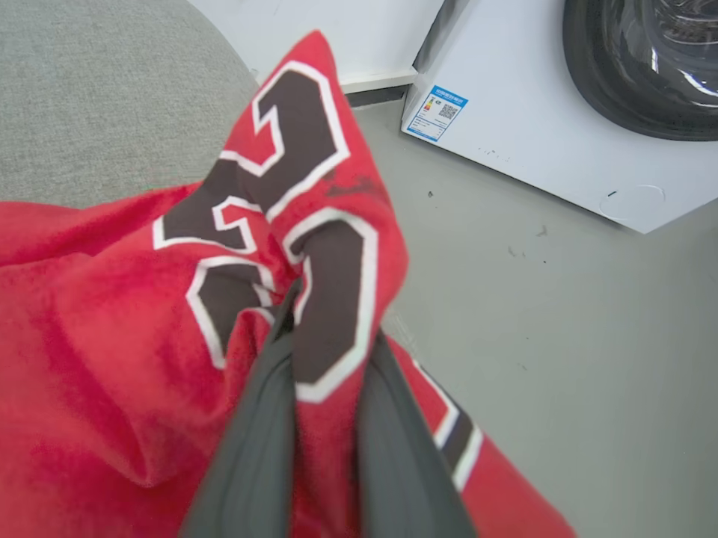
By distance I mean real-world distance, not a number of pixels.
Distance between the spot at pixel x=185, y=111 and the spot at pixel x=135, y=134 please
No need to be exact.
3 centimetres
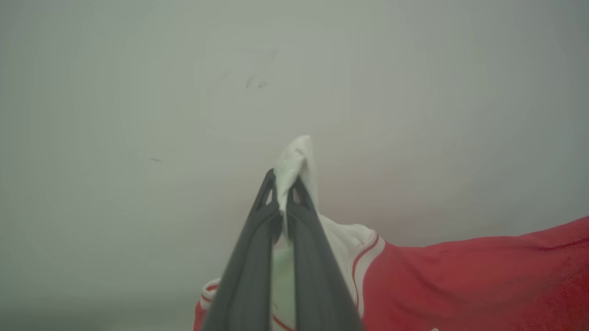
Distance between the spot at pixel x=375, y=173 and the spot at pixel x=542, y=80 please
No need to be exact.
25 centimetres
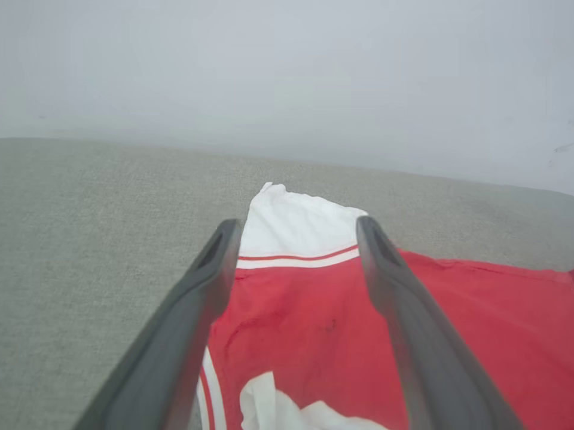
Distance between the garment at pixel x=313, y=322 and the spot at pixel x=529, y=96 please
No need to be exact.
66 centimetres
